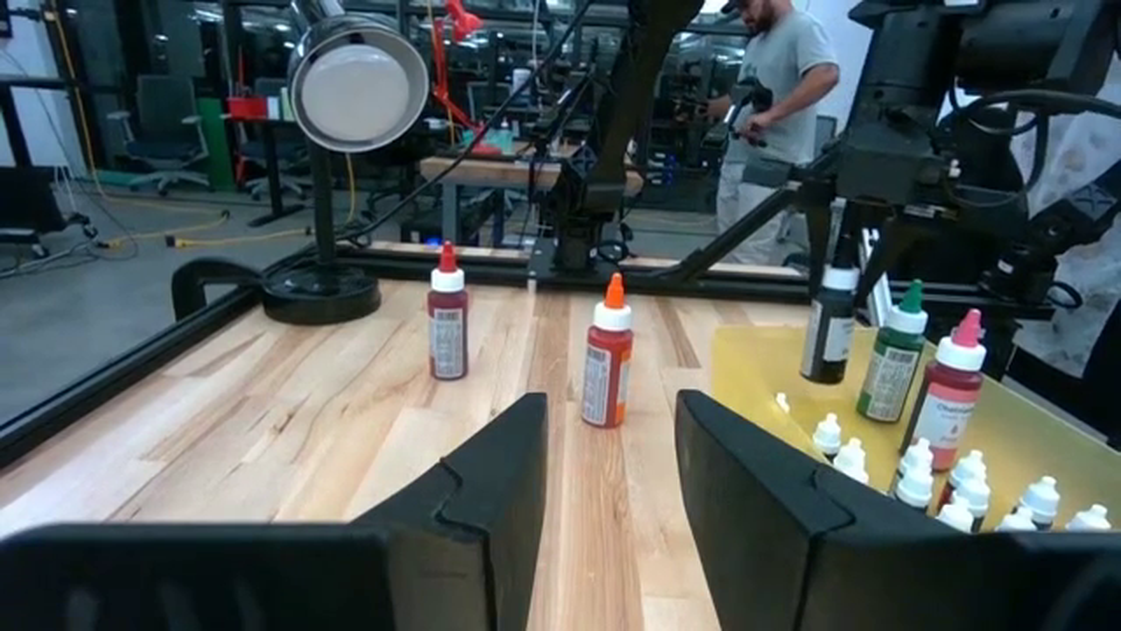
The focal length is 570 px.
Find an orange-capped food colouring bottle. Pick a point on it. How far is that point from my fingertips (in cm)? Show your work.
Where the fingertips would meet: pixel (617, 420), depth ≈ 11.0 cm
Orange-capped food colouring bottle: pixel (608, 333), depth ≈ 42.2 cm
Ahead = object depth − fingertip depth = 42.2 − 11.0 = 31.2 cm
Right of the fingertips ≈ 2.2 cm
Down from the fingertips ≈ -0.9 cm
Straight-line distance = √(ahead² + right² + down²) = √(31.2² + 2.2² + (-0.9)²) = 31.3 cm
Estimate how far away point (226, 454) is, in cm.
38.4
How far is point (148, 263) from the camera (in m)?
2.998
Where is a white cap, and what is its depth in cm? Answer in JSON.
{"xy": [1088, 517], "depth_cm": 31.4}
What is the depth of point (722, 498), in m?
0.083
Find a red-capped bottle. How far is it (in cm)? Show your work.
Position in the image: (449, 295)
Opposite edges: (448, 242), (448, 379)
Apparent span = 379 − 242 = 137 px
Actual span ≈ 12.0 cm
Depth = focal length × actual span ÷ apparent span = 570 × 12.0 ÷ 137 = 49.9 cm
